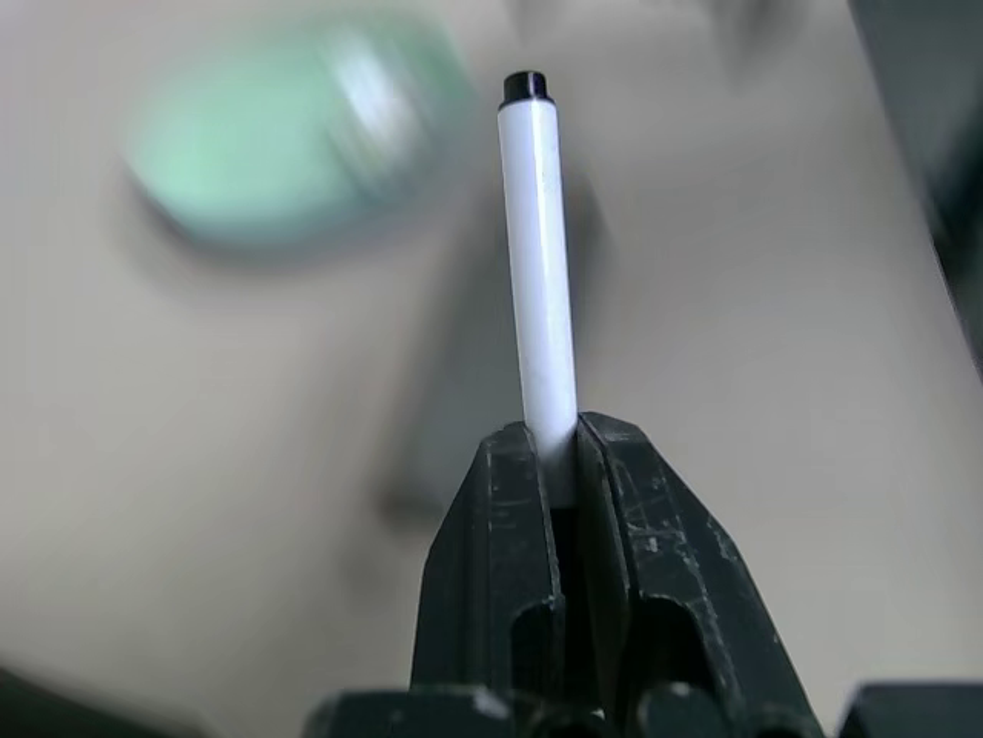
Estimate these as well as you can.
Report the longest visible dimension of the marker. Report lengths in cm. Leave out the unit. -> 6.7
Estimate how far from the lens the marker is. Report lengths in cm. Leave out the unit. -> 9.2
